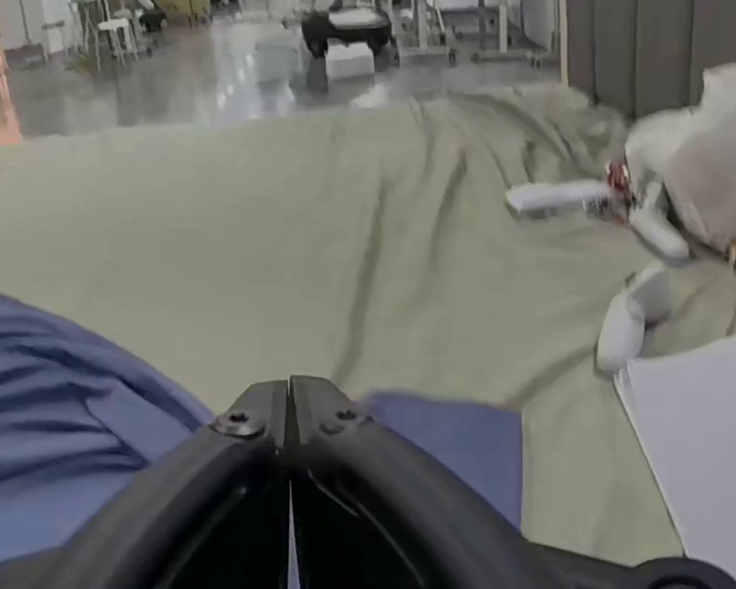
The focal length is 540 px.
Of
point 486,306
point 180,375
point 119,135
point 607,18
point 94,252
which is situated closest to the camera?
point 180,375

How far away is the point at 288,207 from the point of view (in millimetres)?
738

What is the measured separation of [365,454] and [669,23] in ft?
2.89

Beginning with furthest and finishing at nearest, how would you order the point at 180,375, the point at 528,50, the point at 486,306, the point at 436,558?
the point at 528,50 > the point at 486,306 > the point at 180,375 > the point at 436,558

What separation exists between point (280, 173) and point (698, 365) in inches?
25.80

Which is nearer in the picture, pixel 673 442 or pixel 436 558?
pixel 436 558

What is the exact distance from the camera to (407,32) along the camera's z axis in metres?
4.17

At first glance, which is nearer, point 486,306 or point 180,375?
point 180,375

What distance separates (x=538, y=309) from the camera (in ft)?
1.70

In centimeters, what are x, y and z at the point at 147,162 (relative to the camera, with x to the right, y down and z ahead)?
(-40.6, -23.3, 92.2)

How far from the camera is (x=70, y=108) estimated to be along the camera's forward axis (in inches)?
137.04

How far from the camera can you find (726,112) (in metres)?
0.49

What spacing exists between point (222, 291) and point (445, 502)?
20.78 inches

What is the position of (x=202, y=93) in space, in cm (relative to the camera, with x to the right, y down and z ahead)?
(-115.5, -137.5, 346.4)

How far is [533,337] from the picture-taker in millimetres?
486

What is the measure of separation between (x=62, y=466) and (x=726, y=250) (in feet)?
2.24

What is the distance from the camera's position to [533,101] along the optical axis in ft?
3.36

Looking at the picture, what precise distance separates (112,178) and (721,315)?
0.92 m

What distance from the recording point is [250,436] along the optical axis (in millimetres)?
90

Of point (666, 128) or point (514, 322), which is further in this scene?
point (666, 128)

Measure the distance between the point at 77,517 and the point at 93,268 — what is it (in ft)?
1.21

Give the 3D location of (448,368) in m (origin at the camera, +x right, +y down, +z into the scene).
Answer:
(0.069, 0.064, 0.465)

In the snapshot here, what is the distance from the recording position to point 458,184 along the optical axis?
2.477ft
